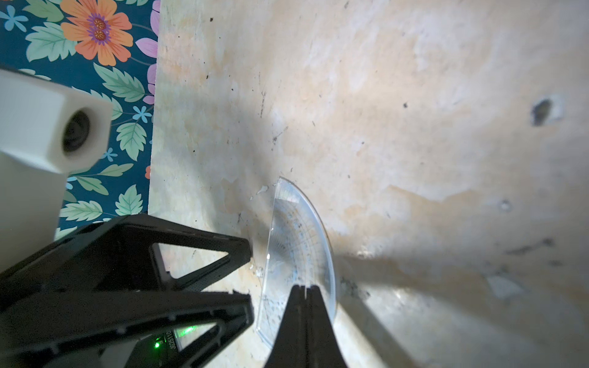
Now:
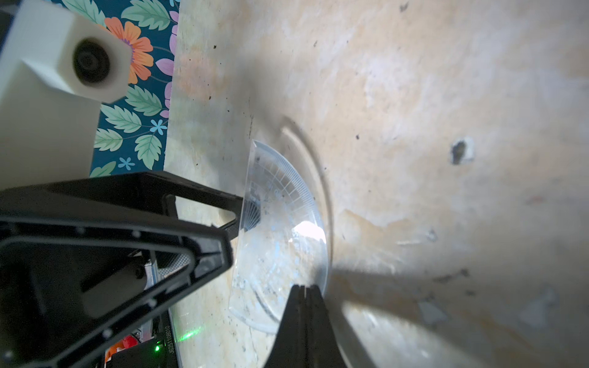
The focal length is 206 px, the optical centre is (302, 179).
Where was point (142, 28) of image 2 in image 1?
[118, 3]
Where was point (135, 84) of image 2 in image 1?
[114, 66]
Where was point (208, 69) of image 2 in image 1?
[204, 46]
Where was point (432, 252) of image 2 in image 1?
[505, 223]
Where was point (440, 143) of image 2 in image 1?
[517, 103]
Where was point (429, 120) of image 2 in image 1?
[501, 79]
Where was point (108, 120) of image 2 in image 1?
hidden
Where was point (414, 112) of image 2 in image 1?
[481, 71]
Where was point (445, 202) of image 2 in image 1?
[522, 168]
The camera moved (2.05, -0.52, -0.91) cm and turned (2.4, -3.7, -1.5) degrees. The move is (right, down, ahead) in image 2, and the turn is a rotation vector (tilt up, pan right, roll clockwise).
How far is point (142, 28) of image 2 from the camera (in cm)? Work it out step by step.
Match in image 1: (118, 3)
Lens distortion: small, but non-square pixels can throw off triangulation
Estimated depth ≈ 41.7 cm
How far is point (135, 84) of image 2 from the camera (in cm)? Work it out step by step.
Match in image 1: (114, 66)
Lens distortion: small, but non-square pixels can throw off triangulation
Estimated depth ≈ 44.5 cm
